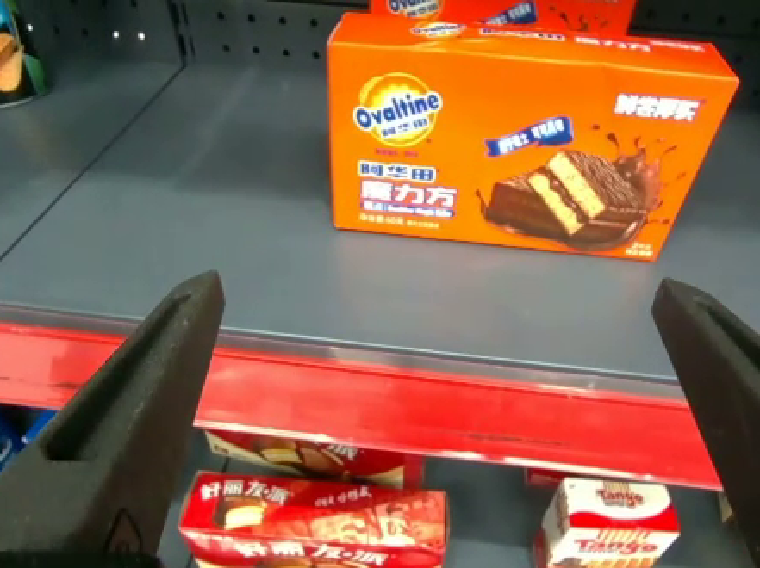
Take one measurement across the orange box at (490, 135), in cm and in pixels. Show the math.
True span ≈ 17.9 cm
Opposite edges: (329, 122), (704, 154)
Span in pixels = √((704 - 329)² + (154 - 122)²) = 376 px
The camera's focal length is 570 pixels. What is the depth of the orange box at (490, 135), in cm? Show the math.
Depth = focal length × true span / span in pixels = 570 × 17.9 / 376 = 27.1 cm
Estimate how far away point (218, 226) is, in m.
0.320
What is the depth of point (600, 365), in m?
0.255
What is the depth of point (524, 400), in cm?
25.1
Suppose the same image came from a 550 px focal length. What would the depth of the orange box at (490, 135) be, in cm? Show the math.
Depth = focal length × true span / span in pixels = 550 × 17.9 / 376 = 26.2 cm
